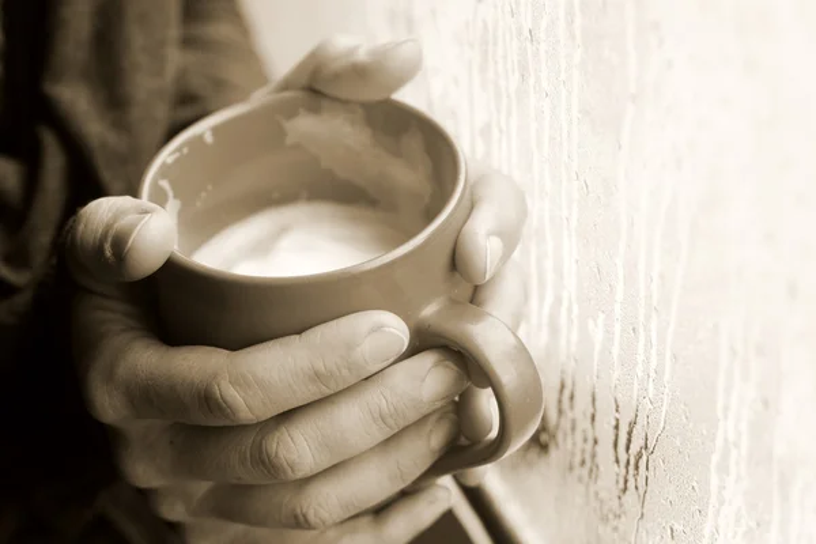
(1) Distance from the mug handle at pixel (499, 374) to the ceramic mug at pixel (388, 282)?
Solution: ~3.8 centimeters
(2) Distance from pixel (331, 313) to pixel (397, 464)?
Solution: ~6.6 centimeters
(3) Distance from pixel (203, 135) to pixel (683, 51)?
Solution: ~15.8 centimeters
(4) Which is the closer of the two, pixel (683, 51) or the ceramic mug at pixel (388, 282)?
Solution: The nearer one is pixel (683, 51).
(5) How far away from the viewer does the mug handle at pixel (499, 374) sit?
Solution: 32.0 centimeters, roughly.
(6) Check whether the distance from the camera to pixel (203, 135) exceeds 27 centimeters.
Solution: yes
